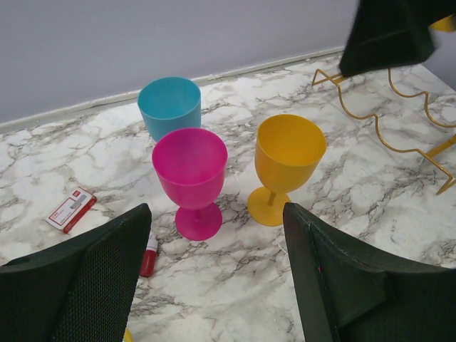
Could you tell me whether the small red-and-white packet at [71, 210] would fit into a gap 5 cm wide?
Yep
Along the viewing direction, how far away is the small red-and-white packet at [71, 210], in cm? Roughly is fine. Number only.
43
